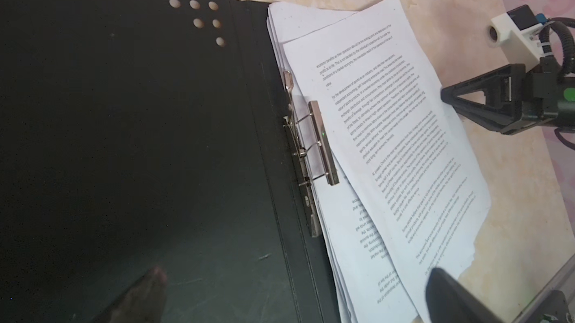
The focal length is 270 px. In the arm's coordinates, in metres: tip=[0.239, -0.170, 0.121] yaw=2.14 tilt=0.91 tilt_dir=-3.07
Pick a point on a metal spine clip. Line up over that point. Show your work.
Metal spine clip: pixel (301, 152)
Going straight down, the gripper lands at: (206, 253)
Gap right in the image ≈ 0.072 m
Gap up in the image ≈ 0.070 m
Image right, in the arm's axes = (cos(yaw), sin(yaw)) = (cos(2.14), sin(2.14)) = (-0.539, 0.842)
Image up, in the arm's axes = (-sin(yaw), cos(yaw)) = (-0.842, -0.539)
Move = gap right × image right + gap up × image up = 0.072 × (-0.539, 0.842) + 0.070 × (-0.842, -0.539) = (-0.098, 0.023) m
Goal = tip + move = (0.239, -0.170) + (-0.098, 0.023) = (0.141, -0.147) m
Distance to move = √((-0.098)² + 0.023²) = 0.101 m
Lined up before the move (within 0.02 m)? 0.101 ≥ 0.02, so no
